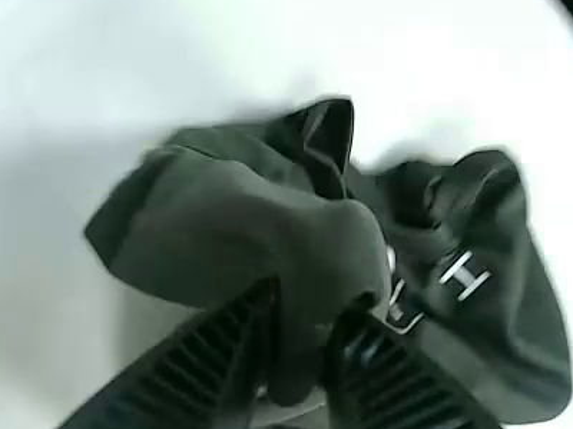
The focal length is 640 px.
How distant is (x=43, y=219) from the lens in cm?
30.3

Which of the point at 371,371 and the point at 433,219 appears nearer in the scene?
the point at 371,371

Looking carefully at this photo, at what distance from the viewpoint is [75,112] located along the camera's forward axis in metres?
0.31

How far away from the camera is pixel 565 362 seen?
12.52 inches

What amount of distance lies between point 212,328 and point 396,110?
25.3 cm

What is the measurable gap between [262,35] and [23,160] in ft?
0.44

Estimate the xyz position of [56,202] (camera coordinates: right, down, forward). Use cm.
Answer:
(-10.5, -0.6, 30.6)

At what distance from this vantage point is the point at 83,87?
317mm

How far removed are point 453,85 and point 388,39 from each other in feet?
0.15

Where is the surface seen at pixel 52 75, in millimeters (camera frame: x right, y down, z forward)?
(-111, -66, 315)

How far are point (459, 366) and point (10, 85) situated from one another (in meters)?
0.25

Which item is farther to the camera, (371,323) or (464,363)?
(464,363)

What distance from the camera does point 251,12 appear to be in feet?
1.12

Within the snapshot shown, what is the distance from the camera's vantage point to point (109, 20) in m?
0.33

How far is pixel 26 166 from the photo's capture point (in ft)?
1.00

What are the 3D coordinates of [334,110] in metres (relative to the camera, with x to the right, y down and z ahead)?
(0.023, -0.051, 0.312)

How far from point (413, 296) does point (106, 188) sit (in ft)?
0.51

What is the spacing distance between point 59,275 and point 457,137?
8.50 inches

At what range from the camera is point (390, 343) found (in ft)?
0.38

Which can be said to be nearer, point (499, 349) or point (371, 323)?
point (371, 323)

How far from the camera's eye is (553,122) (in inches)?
14.43
